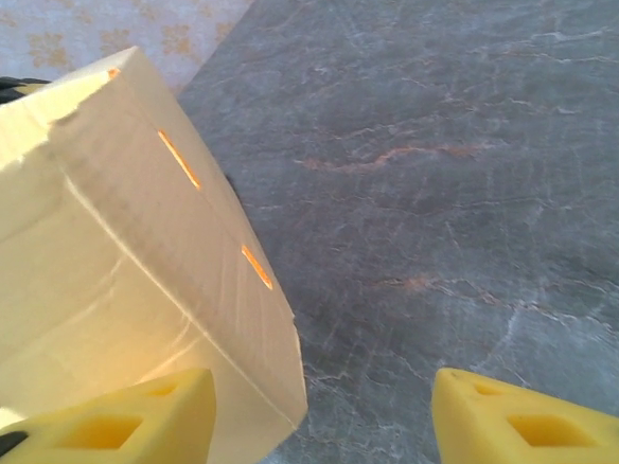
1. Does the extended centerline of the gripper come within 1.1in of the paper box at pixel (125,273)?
Nope.
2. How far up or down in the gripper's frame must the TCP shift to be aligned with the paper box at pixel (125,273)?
Up 1.0in.
